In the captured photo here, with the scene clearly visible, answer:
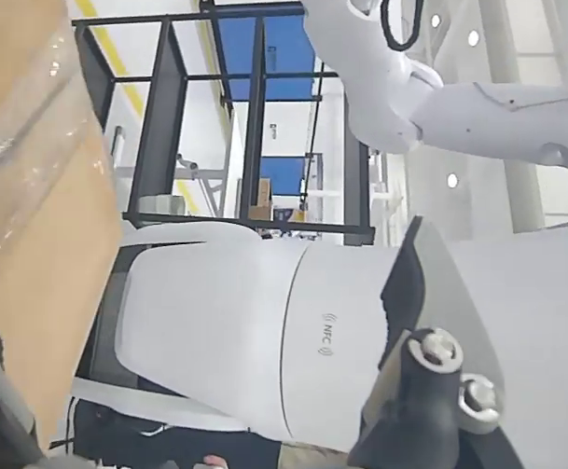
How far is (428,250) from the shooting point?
0.115m

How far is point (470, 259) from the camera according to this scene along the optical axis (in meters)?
0.435

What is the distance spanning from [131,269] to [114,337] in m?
0.094

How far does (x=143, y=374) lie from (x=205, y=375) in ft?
0.283

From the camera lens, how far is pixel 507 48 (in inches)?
156.21

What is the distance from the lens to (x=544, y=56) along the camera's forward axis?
13.249ft

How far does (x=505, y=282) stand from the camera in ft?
1.330

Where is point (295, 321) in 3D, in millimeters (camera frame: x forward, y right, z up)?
(444, 10, -83)

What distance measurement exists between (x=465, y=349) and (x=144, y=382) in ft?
1.618

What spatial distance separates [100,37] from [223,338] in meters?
1.898

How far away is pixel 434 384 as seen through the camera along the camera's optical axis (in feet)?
0.258

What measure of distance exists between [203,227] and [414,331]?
46.8 centimetres

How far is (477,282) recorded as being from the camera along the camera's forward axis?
0.414 m

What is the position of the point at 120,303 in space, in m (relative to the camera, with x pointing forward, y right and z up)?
(0.501, -0.188, -0.082)

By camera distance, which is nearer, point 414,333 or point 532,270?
point 414,333

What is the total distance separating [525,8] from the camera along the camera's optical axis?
4214mm

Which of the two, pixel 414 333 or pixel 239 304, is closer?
pixel 414 333

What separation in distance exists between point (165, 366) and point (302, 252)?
0.193 meters

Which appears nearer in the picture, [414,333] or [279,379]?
[414,333]

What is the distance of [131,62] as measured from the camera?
85.50 inches

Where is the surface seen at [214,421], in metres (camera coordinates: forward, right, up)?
(0.493, -0.076, -0.205)
